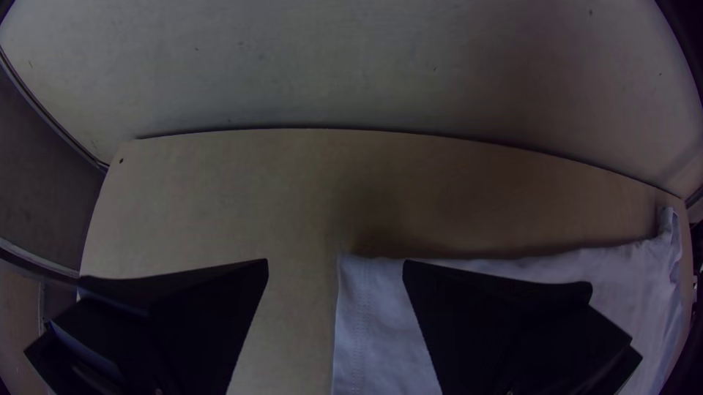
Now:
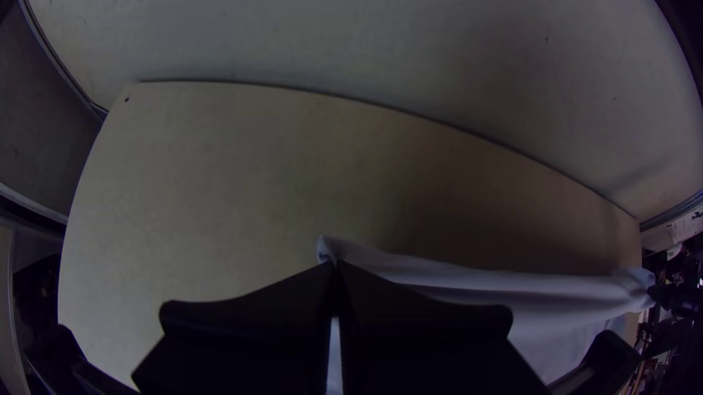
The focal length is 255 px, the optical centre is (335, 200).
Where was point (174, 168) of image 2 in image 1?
[173, 239]
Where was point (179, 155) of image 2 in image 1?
[177, 222]
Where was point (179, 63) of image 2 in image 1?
[170, 113]
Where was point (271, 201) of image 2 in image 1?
[286, 276]
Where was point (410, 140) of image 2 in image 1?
[454, 169]
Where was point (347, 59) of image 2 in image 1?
[359, 78]
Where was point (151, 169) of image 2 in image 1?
[150, 239]
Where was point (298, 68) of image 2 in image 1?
[302, 99]
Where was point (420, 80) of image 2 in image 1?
[455, 90]
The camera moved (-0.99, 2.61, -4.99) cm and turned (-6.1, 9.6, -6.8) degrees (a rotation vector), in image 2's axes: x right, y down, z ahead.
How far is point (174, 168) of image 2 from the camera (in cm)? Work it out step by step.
Same point in image 1: (173, 239)
Lens distortion: too large to triangulate
Depth ≈ 19.7 cm
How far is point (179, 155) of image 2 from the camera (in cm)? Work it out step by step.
Same point in image 1: (177, 222)
Lens distortion: too large to triangulate
Depth ≈ 20.2 cm
